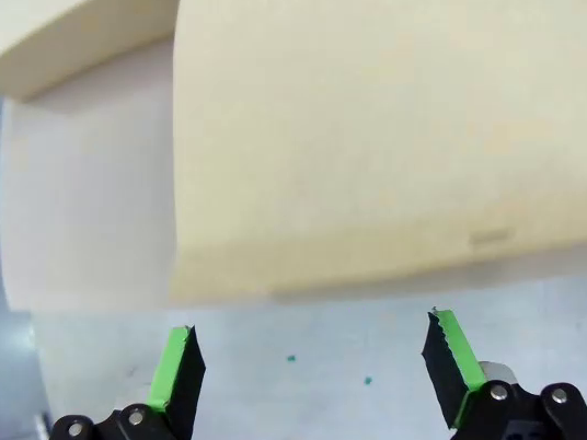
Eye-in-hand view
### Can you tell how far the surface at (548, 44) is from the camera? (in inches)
4.7 in.

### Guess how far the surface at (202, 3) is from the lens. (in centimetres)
17.1 cm.

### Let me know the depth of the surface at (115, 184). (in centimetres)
29.9 cm.

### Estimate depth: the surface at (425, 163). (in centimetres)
12.2 cm.

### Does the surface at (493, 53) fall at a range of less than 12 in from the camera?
Yep.

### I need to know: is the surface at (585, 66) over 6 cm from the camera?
Yep.

